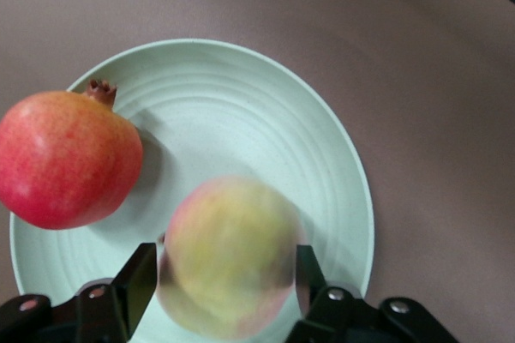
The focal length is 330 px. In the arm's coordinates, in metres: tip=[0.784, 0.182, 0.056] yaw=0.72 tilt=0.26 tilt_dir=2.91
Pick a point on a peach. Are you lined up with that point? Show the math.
Peach: at (230, 252)
Spot straight below the gripper: (228, 259)
Gap right in the picture ~ 0.007 m
Gap up in the picture ~ 0.009 m
Picture right, in the arm's axes = (cos(yaw), sin(yaw)) = (cos(0.72), sin(0.72)) = (0.752, 0.659)
Picture up, in the arm's axes = (-sin(yaw), cos(yaw)) = (-0.659, 0.752)
Move = gap right * picture right + gap up * picture up = 0.007 * (0.752, 0.659) + 0.009 * (-0.659, 0.752) = (-0.001, 0.011) m
Goal = tip + move = (0.784, 0.182) + (-0.001, 0.011) = (0.783, 0.193) m
Length of the move = sqrt((-0.001)**2 + 0.011**2) = 0.011 m
Lined up (within 0.02 m)? 0.011 < 0.02, so yes
